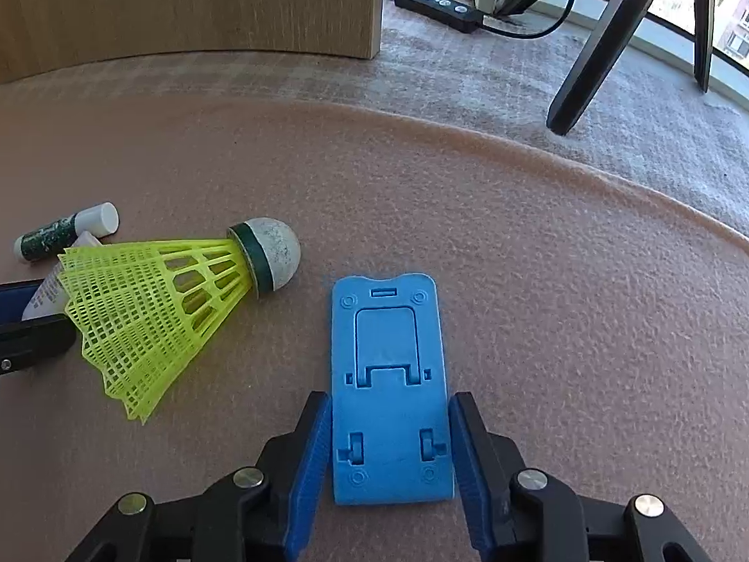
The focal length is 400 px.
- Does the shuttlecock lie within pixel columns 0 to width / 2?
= yes
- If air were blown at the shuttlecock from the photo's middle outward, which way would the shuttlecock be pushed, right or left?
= left
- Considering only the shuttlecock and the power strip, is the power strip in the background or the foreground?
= the background
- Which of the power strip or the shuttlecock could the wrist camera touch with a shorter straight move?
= the shuttlecock
